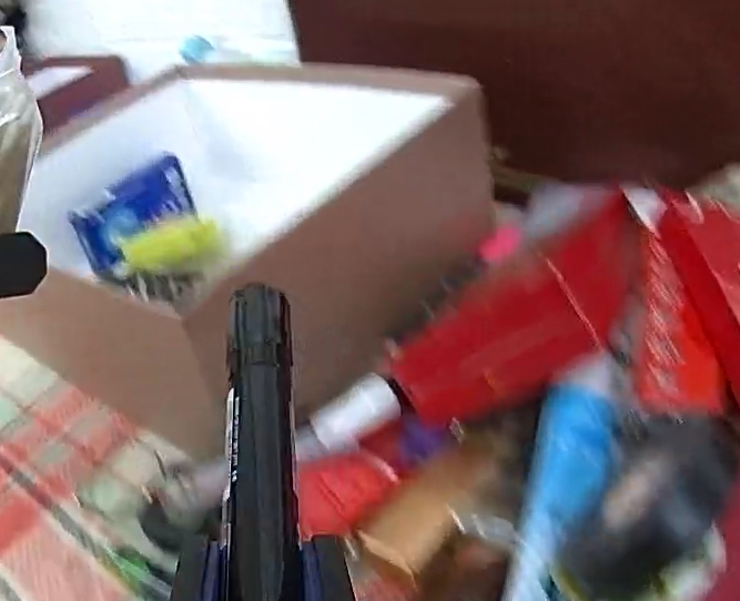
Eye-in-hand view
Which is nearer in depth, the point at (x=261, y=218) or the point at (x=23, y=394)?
The point at (x=23, y=394)
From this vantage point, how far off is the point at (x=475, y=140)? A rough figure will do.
Approx. 17in
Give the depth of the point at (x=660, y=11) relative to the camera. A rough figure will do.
Approx. 15in
